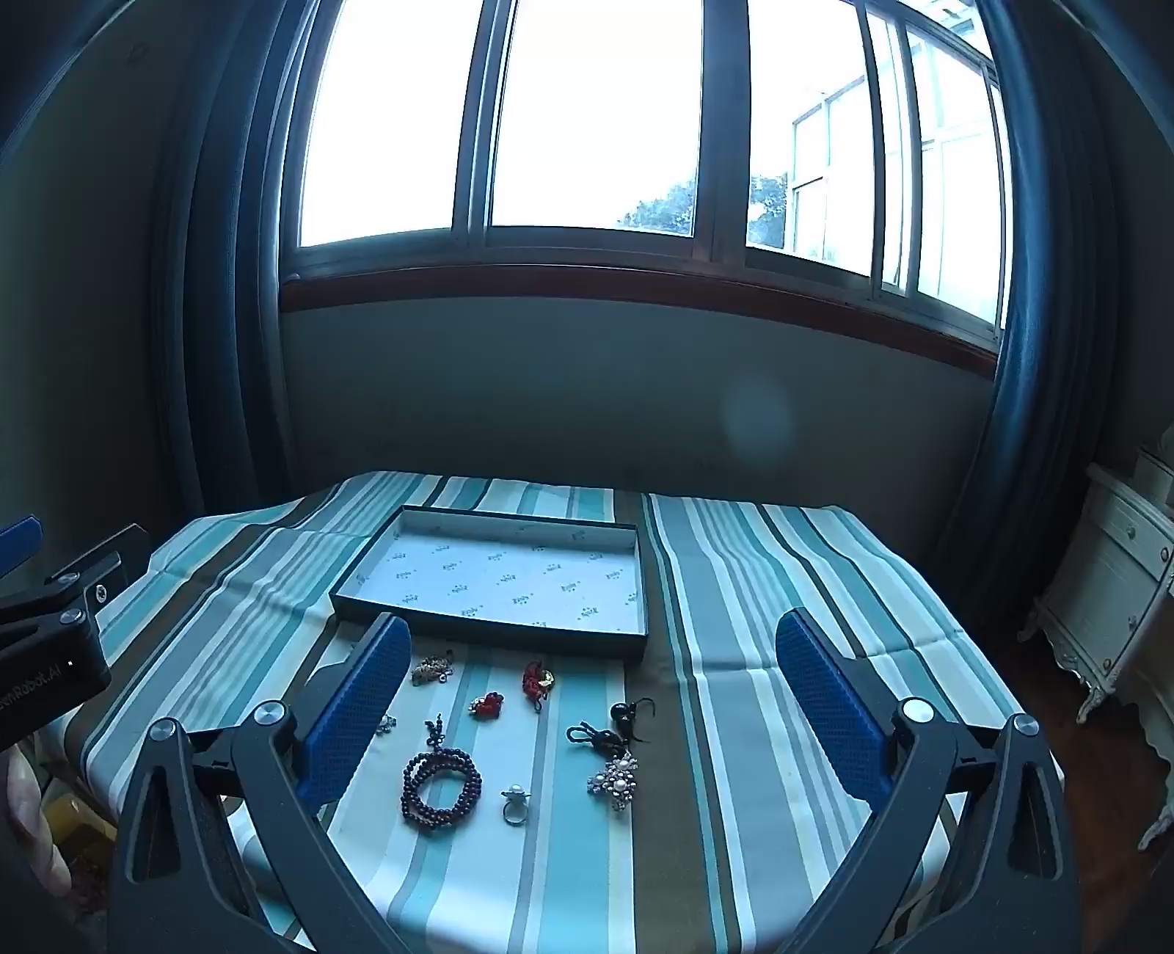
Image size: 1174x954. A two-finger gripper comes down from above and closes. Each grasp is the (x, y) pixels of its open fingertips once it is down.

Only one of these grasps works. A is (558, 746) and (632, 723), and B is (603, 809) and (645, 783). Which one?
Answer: B

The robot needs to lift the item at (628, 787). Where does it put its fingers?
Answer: [[571, 760], [661, 776]]

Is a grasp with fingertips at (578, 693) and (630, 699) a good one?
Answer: No

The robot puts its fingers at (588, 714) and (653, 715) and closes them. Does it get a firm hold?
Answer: Yes

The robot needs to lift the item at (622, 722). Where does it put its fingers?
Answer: [[597, 718], [645, 718]]

